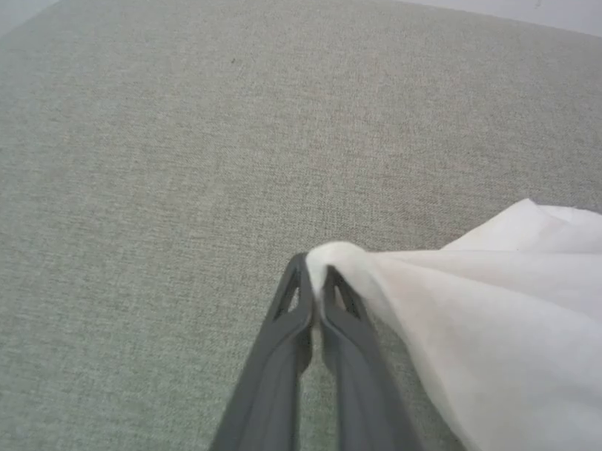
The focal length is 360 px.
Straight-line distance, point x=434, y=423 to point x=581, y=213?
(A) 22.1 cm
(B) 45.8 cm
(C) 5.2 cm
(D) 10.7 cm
D
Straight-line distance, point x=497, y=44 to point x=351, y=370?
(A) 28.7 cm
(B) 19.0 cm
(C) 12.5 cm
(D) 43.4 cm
A
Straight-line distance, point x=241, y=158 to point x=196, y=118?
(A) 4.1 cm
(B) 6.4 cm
A
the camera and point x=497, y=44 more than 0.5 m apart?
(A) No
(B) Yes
A
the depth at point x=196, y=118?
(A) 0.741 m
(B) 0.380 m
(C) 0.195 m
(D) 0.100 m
C
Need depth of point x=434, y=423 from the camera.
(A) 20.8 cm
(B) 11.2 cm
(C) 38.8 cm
B
